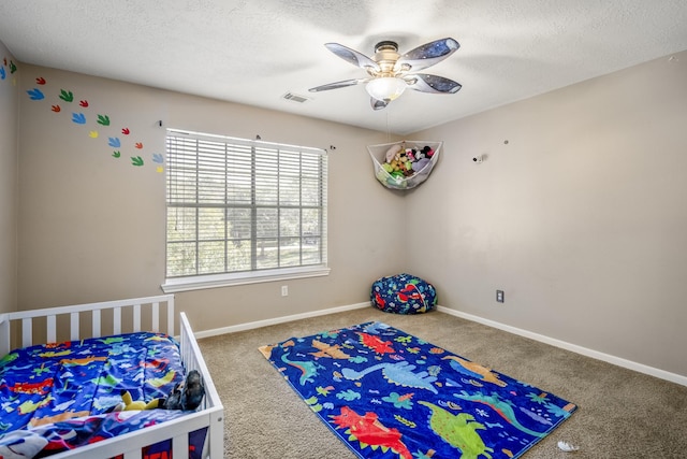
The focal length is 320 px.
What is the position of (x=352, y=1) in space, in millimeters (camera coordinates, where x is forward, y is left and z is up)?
(1805, -51, 1275)

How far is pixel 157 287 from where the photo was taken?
3.04 meters

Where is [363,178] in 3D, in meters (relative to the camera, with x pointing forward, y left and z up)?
(4.33, -0.27, 0.68)

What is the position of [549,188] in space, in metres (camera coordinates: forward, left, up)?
(3.11, -1.99, 0.39)

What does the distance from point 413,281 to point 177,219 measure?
9.33ft

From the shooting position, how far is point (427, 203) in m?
4.38

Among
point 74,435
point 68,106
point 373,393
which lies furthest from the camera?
point 68,106

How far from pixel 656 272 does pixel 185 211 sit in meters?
4.09

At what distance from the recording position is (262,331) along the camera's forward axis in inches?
134

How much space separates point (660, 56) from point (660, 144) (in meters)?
0.66

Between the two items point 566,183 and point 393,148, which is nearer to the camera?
point 566,183

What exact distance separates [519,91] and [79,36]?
359cm

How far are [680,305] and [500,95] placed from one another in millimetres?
2261

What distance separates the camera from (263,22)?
1993 millimetres

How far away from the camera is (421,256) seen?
4.49m

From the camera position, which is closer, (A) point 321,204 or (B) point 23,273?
(B) point 23,273

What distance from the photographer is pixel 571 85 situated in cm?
293

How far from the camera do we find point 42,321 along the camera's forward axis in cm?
256

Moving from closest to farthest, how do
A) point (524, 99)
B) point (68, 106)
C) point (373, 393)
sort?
point (373, 393), point (68, 106), point (524, 99)

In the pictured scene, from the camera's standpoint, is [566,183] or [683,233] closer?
[683,233]

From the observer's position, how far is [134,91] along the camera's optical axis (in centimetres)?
291

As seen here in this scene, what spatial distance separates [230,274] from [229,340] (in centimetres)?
68

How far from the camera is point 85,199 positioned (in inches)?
107
